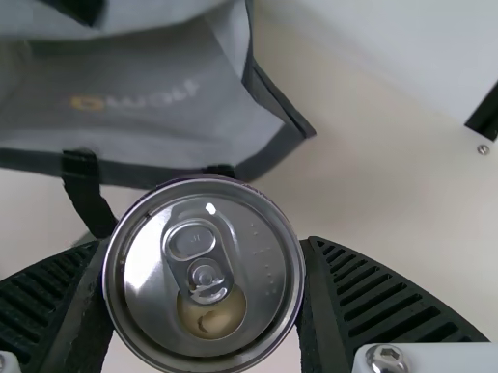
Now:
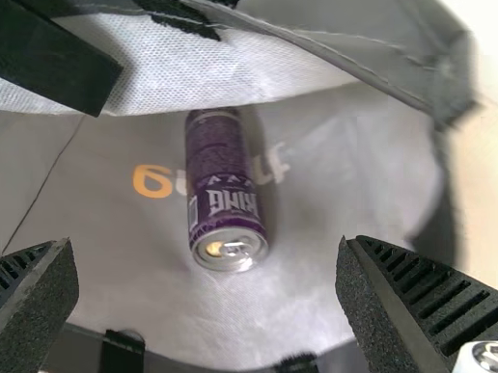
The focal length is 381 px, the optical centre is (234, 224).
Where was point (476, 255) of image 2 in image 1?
[324, 139]
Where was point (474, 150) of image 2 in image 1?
[317, 78]
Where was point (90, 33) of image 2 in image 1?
out of view
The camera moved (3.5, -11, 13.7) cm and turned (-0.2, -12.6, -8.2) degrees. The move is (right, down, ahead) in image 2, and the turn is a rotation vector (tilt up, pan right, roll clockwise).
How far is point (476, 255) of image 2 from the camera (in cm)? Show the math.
Match in image 1: (324, 139)
Lens distortion: small
With the camera's turn undone = (324, 139) rotated by (0.2, 12.6, 8.2) degrees = (432, 152)
Parallax in y = 152 - 255 = -103 px
Pixels from centre = 152 - 224 = -72 px
Depth = (focal length * move down - pixels from centre * move ahead) / parallax = (381 * (-11) - (-72) * 13.7) / (-103) = (-4191 - (-986.4)) / (-103) = -3204.6 / (-103) = 31.1 cm
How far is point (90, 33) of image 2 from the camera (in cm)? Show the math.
Match in image 1: out of view, so can't triangulate
Depth: about 13.9 cm
